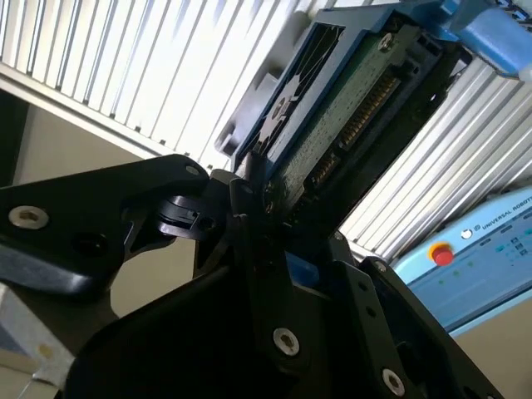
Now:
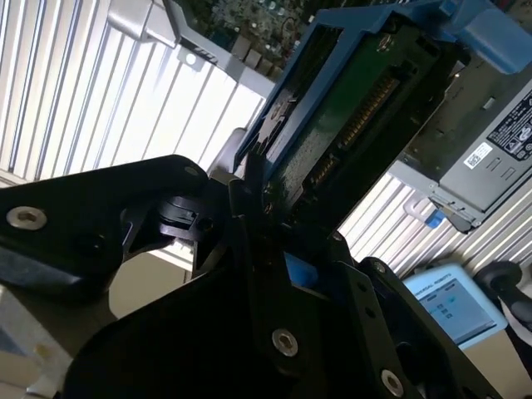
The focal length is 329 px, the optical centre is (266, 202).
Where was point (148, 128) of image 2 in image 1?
[192, 14]
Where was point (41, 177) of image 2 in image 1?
[64, 82]
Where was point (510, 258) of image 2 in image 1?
out of view
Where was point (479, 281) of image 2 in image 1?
out of view
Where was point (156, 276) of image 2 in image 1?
[168, 253]
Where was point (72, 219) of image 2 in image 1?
on the gripper
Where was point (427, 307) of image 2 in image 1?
[499, 240]
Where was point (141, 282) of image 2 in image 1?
[153, 259]
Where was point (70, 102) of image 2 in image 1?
out of view
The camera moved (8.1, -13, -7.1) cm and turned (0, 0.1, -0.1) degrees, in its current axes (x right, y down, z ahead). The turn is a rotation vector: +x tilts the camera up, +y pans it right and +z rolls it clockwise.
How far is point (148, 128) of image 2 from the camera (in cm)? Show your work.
Match in image 1: (192, 14)
Lens distortion: small
Without the rotation = (192, 14) rotated by (0, -0.1, 0.1) degrees = (192, 14)
Parallax in y = 14 - 128 = -114 px
Pixels from centre = 14 - 202 = -188 px
Depth = (focal length * move down - pixels from centre * move ahead) / parallax = (329 * (-13) - (-188) * (-7.1)) / (-114) = (-4277 - 1334.8) / (-114) = -5611.8 / (-114) = 49.2 cm
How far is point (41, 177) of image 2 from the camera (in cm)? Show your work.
Match in image 1: (64, 82)
Lens distortion: small
Without the rotation = (64, 82) rotated by (0, -0.1, 0.1) degrees = (63, 82)
Parallax in y = 82 - 177 = -95 px
Pixels from centre = 82 - 202 = -120 px
Depth = (focal length * move down - pixels from centre * move ahead) / parallax = (329 * (-13) - (-120) * (-7.1)) / (-95) = (-4277 - 852) / (-95) = -5129 / (-95) = 54.0 cm
